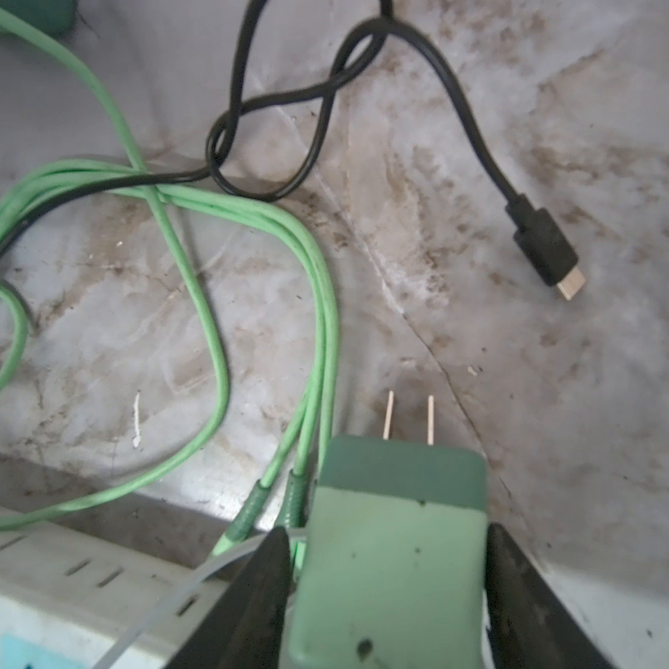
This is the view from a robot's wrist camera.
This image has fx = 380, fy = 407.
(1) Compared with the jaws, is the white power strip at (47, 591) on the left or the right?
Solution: Left
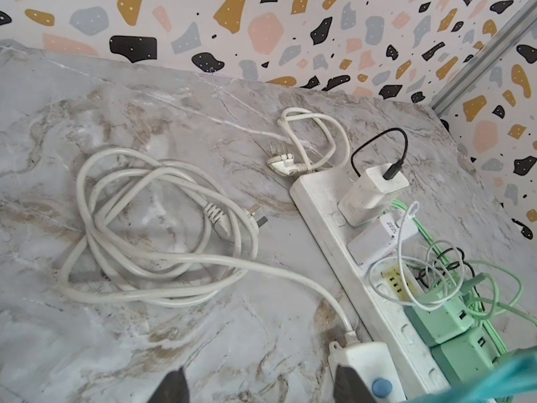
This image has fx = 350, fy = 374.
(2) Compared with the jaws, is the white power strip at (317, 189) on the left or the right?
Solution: Right
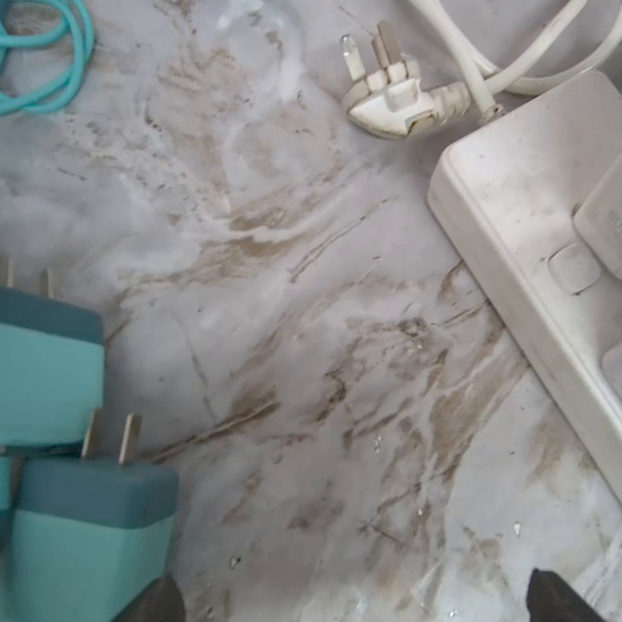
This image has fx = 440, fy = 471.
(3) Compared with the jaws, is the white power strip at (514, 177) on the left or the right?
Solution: Right
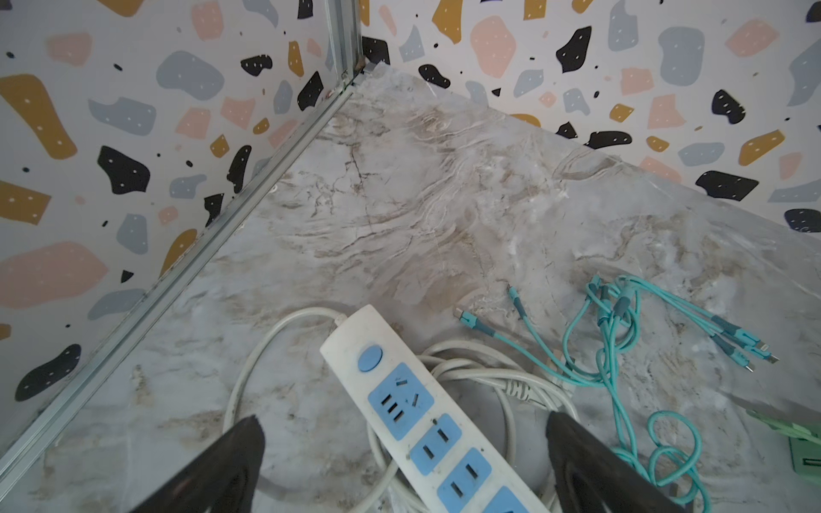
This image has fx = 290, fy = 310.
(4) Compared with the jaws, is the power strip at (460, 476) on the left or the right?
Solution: Right
